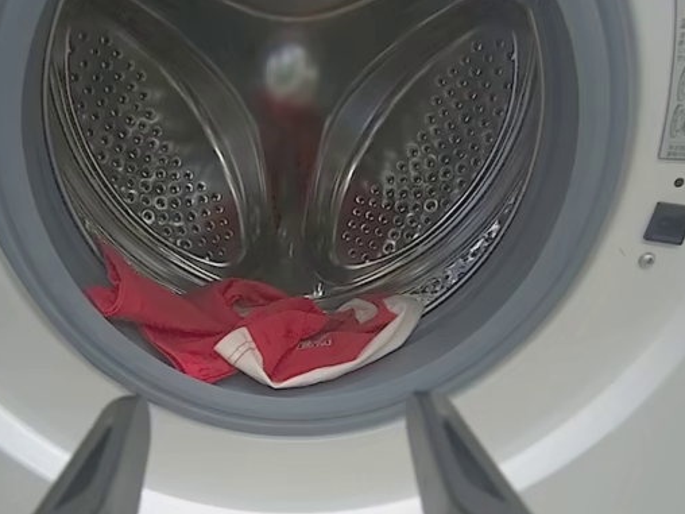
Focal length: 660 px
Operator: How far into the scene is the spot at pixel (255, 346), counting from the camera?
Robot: ~14.8 inches
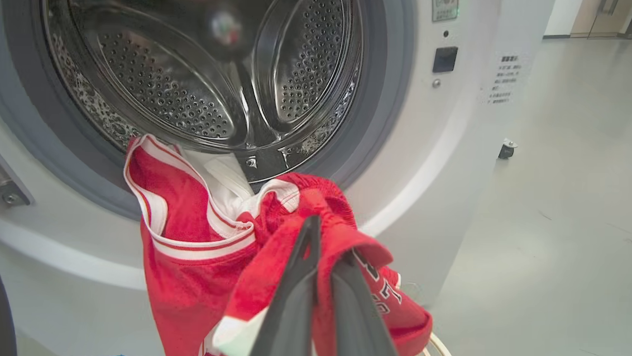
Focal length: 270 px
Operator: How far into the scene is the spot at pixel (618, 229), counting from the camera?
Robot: ~26.0 inches
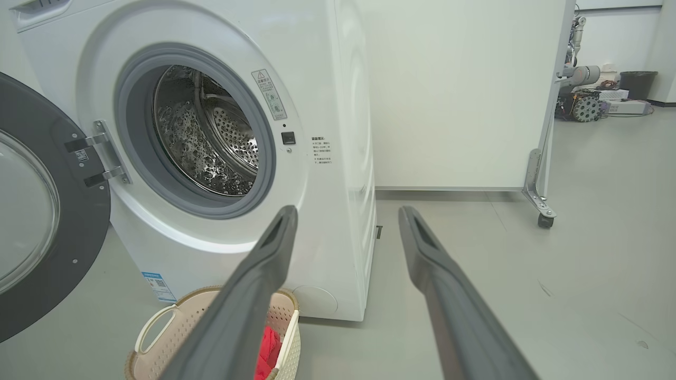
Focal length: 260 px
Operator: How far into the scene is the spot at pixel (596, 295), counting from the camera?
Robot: ~23.9 inches
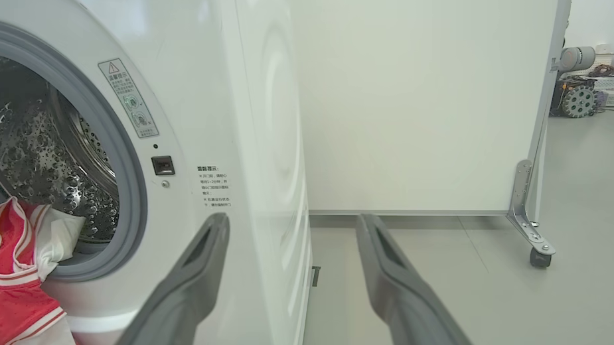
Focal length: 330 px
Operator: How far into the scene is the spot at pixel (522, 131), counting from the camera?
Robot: ~35.3 inches
